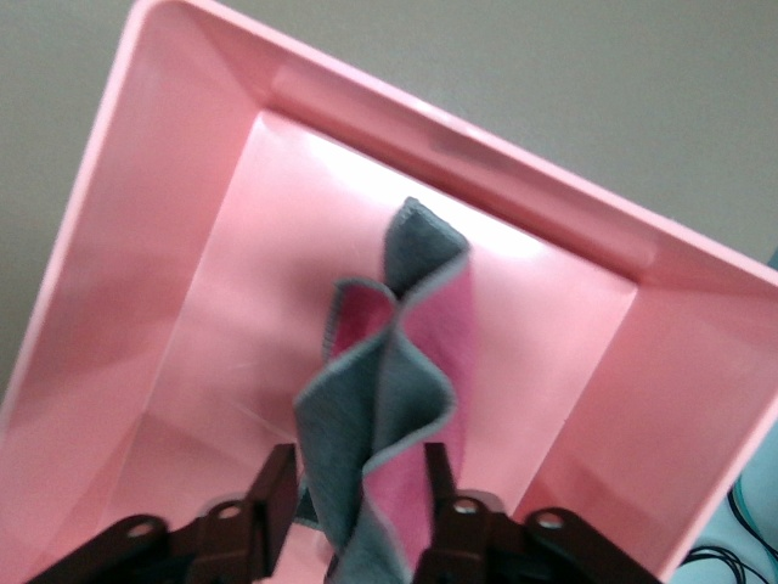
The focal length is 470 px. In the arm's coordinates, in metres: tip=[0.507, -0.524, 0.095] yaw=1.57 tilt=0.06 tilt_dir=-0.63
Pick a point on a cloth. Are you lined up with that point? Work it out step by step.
Cloth: at (378, 389)
Going straight down, the gripper lands at: (370, 413)
Error right in the image ≈ 0.004 m
Error up in the image ≈ 0.012 m
Image right, in the arm's axes = (cos(yaw), sin(yaw)) = (cos(1.57), sin(1.57)) = (0.001, 1.000)
Image up, in the arm's axes = (-sin(yaw), cos(yaw)) = (-1.000, 0.001)
Move = error right × image right + error up × image up = 0.004 × (0.001, 1.000) + 0.012 × (-1.000, 0.001) = (-0.012, 0.004) m
Goal = tip + move = (0.507, -0.524) + (-0.012, 0.004) = (0.495, -0.520) m
Length of the move = √((-0.012)² + 0.004²) = 0.013 m
Lined up (within 0.02 m)? 0.013 < 0.02, so yes
